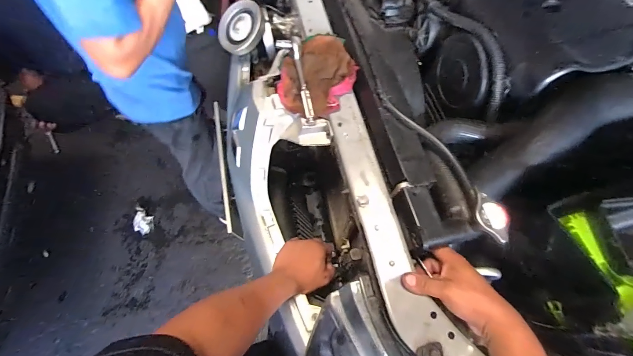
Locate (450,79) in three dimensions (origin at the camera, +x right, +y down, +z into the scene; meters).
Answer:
(0.277, -0.204, 0.605)

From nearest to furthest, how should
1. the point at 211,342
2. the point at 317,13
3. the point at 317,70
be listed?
the point at 211,342, the point at 317,70, the point at 317,13

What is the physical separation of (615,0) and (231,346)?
78.3cm

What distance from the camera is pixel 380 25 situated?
566 mm

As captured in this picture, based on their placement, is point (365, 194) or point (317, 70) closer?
point (365, 194)

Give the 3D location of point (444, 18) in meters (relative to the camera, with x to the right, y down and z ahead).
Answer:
(0.248, -0.309, 0.566)

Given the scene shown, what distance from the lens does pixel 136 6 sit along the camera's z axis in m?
0.566

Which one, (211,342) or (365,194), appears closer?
(211,342)

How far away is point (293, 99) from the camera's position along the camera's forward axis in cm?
54.9

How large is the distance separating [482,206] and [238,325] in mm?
351

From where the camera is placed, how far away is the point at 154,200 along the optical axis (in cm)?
156.9

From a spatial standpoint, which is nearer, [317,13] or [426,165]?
[426,165]

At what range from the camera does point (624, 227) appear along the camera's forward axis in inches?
14.05

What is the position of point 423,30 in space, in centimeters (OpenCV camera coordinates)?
(24.3, -33.4, 66.2)

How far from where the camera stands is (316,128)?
0.541 meters

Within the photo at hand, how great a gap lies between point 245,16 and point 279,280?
657 millimetres

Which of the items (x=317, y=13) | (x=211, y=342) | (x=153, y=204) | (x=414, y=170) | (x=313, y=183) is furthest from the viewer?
(x=153, y=204)

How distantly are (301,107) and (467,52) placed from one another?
0.326 metres

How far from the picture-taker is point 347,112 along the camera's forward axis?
51.8 cm

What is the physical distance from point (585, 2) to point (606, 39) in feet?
0.259

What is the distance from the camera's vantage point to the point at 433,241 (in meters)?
0.406

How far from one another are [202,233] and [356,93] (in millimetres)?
1262

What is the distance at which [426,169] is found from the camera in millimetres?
447
